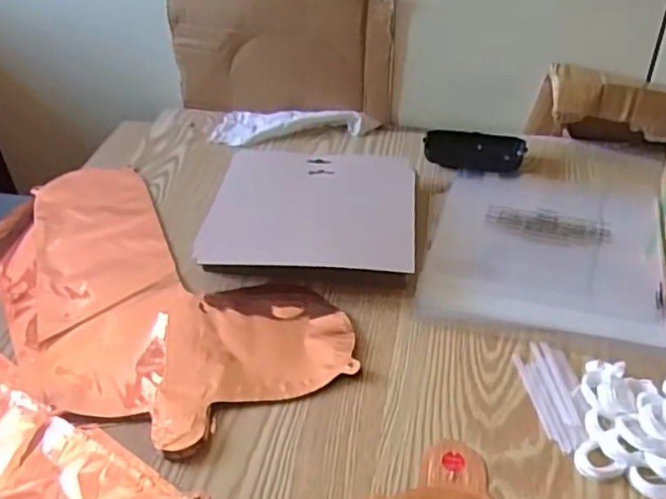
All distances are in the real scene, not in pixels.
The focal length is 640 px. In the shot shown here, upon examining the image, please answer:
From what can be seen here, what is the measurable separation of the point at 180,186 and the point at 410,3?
342mm

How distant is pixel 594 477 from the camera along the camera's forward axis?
0.432 m

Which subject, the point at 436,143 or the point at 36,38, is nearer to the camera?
the point at 436,143

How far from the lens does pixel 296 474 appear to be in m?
0.442

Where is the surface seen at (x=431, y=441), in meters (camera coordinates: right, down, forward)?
(0.069, 0.137, 0.460)

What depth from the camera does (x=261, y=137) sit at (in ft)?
2.642

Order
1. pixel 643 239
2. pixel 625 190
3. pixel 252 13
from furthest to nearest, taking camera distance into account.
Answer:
pixel 252 13 → pixel 625 190 → pixel 643 239

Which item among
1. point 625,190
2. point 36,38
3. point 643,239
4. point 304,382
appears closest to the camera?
point 304,382

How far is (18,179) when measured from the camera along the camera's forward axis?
42.90 inches

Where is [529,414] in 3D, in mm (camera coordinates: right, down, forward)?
(143, 121, 475)

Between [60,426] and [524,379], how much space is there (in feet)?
1.151

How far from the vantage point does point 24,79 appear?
1062 millimetres

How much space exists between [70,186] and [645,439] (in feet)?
2.042

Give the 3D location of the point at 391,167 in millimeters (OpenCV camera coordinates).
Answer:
(62, -88, 686)

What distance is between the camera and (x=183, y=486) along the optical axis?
17.20 inches

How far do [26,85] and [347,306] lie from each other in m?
0.804

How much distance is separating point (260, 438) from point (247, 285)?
0.174 metres

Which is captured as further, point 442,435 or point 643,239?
point 643,239

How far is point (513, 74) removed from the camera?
2.580 feet

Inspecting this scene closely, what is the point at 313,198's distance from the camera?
0.660m

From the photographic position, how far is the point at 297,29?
78.3 cm

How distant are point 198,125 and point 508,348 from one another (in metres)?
0.518

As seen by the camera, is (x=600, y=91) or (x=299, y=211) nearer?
(x=299, y=211)
